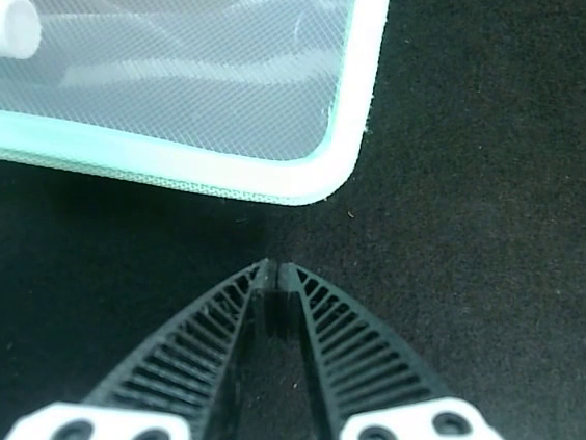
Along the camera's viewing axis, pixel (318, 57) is 16.0 centimeters out.
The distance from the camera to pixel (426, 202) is 15.1 centimeters.
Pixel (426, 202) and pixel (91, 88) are 11.9 centimeters apart.
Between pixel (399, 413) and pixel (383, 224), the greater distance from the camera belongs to pixel (383, 224).
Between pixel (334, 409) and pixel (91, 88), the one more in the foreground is pixel (334, 409).
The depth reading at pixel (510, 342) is 14.3 centimeters.
